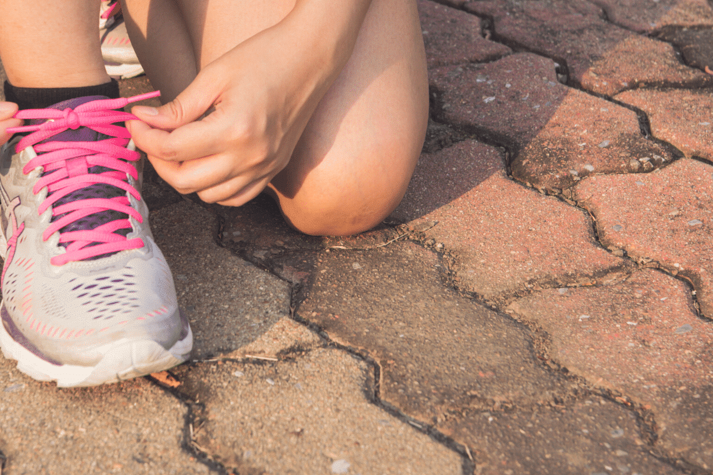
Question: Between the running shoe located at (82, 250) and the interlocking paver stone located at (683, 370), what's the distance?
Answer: The distance is about 34.3 cm.

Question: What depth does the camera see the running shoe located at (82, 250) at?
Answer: Around 93.1 cm.

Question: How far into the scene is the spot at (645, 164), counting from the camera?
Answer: The camera is 115.6 cm from the spot at (645, 164).

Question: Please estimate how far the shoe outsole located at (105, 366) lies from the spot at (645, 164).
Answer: Around 43.5 cm, point to point.

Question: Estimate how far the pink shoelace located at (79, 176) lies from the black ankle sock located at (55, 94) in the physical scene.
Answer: Straight line: 5.0 cm.

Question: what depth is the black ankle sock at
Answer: 96.2 cm, roughly.

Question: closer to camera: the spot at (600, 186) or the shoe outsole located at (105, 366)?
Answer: That would be the shoe outsole located at (105, 366).

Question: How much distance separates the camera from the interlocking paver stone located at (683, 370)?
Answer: Around 96.0 cm.

